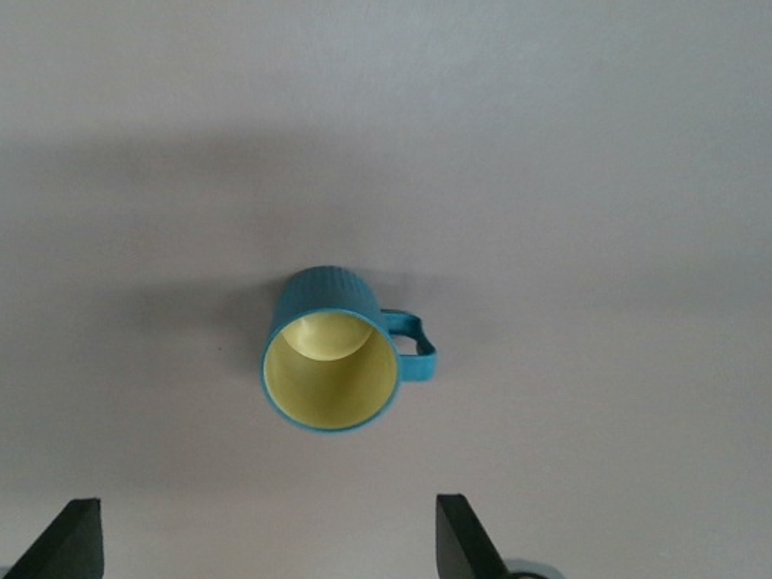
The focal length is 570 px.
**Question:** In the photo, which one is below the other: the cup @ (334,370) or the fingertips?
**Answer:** the fingertips

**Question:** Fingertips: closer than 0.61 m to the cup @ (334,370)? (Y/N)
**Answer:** Y

